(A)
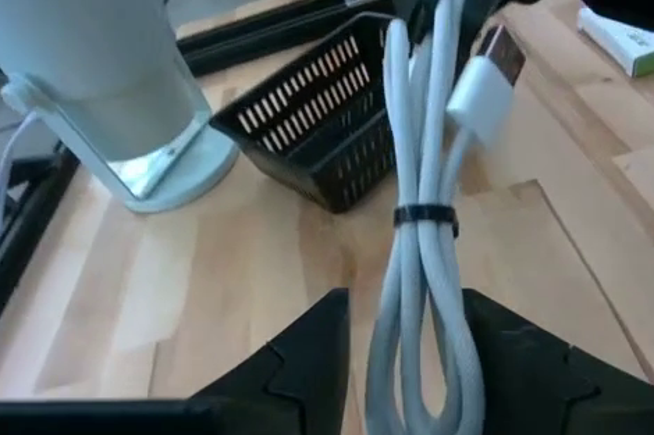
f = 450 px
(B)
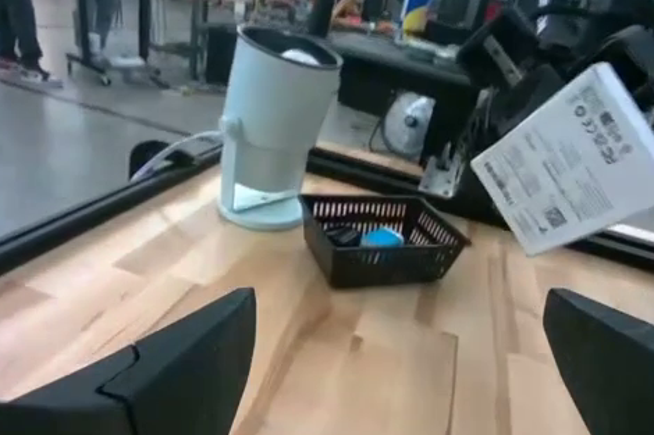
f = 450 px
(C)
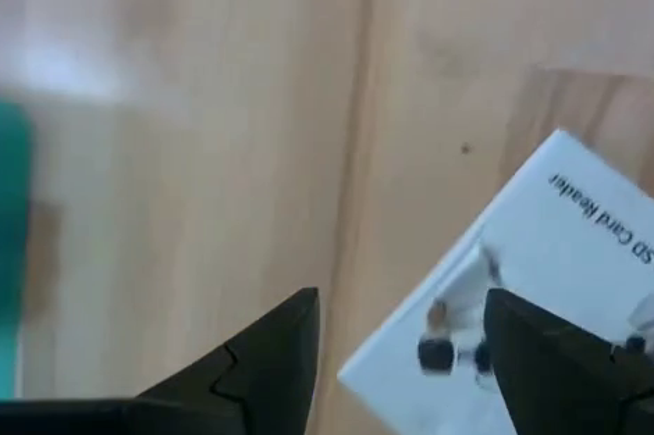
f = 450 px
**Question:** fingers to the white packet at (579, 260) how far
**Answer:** 7.4 cm

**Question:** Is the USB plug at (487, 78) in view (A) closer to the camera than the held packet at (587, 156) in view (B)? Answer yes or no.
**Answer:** yes

